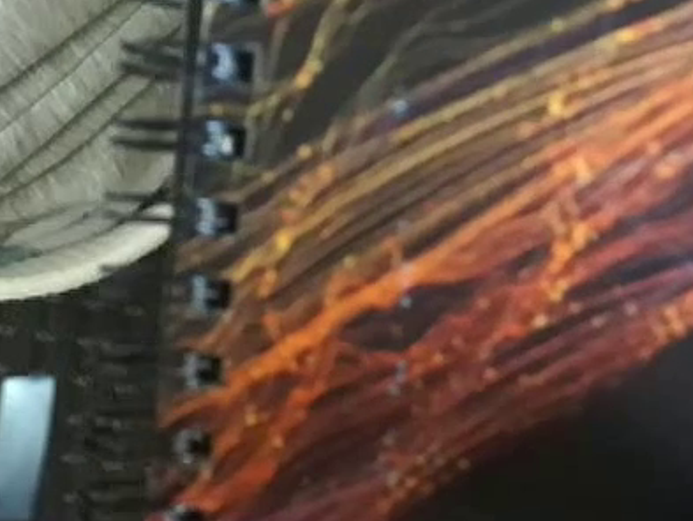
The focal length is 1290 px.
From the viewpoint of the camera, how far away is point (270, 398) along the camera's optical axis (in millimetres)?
148

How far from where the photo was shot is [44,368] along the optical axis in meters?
0.717

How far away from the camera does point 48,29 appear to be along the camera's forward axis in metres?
0.505

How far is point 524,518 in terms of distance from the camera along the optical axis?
14.9 cm

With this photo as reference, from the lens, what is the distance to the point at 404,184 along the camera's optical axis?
0.478 feet

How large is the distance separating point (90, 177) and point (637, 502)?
16.04 inches

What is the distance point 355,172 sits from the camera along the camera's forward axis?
0.477 feet

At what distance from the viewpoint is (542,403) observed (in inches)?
5.84

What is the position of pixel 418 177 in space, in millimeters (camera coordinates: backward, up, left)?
(-146, 9, -8)

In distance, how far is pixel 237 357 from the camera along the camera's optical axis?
0.483 ft

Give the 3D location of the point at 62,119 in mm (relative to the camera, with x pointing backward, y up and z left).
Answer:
(-514, 57, 115)

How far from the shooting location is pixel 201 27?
0.143 metres

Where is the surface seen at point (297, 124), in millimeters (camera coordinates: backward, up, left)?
(-145, 15, 6)
